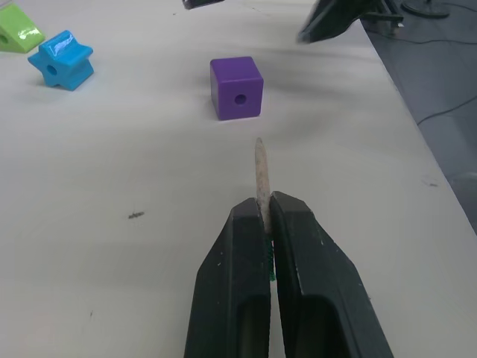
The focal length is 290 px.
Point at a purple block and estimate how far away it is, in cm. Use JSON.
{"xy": [236, 87], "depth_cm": 17.5}
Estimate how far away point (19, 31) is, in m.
0.237
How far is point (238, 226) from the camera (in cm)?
7.4
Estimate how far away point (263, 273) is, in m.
0.063
